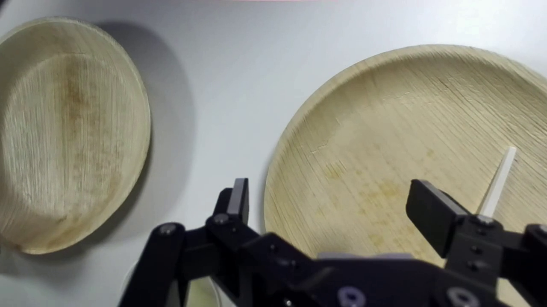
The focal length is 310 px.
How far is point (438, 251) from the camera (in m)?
0.139
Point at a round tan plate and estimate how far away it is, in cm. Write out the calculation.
Location: (74, 111)
Endpoints: (75, 20), (75, 242)
Size in pixels = 242 - 20 = 222 px
Physical size ≈ 22.7 cm
Distance from the camera = focal length * physical size / size in pixels = 310 * 22.7 / 222 = 31.7 cm
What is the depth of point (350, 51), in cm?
27.8
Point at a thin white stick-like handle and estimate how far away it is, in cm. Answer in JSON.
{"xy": [490, 201], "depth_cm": 23.9}
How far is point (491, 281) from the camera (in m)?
0.085
